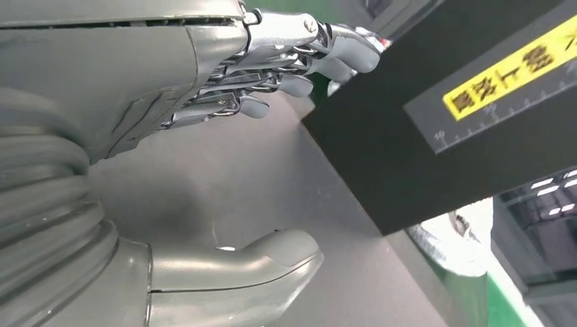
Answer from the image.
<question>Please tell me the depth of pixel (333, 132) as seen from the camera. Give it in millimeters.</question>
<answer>Approx. 303 millimeters.</answer>
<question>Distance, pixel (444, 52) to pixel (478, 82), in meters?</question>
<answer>Approx. 0.03 meters.</answer>
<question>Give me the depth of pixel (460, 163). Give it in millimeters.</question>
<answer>Approx. 249 millimeters.</answer>
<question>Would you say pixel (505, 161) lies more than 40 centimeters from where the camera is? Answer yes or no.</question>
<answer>No.</answer>
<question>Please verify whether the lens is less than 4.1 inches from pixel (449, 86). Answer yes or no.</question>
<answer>No.</answer>
